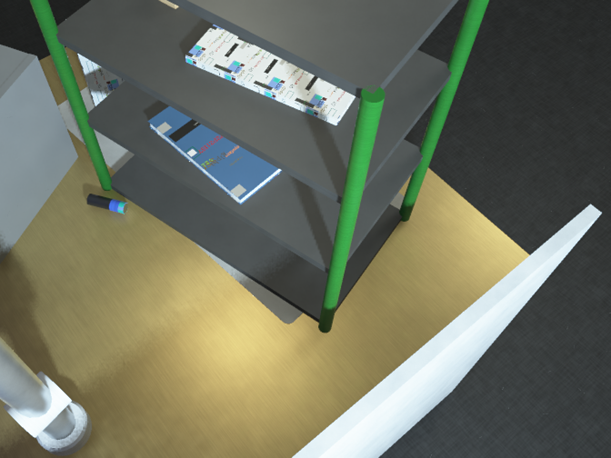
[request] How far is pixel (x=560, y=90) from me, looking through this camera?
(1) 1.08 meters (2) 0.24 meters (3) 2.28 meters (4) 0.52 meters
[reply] (3) 2.28 meters
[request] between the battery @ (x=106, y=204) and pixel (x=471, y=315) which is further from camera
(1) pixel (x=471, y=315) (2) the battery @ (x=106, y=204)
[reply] (2) the battery @ (x=106, y=204)
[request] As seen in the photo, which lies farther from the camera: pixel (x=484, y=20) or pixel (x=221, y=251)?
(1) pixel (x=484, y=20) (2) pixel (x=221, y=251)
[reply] (1) pixel (x=484, y=20)
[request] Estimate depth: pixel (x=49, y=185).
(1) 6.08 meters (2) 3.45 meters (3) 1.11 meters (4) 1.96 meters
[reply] (3) 1.11 meters
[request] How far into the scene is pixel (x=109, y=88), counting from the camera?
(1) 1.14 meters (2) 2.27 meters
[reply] (1) 1.14 meters
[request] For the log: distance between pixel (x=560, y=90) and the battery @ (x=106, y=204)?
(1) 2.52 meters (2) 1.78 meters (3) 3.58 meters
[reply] (2) 1.78 meters
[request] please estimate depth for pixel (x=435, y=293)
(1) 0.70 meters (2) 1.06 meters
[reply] (2) 1.06 meters
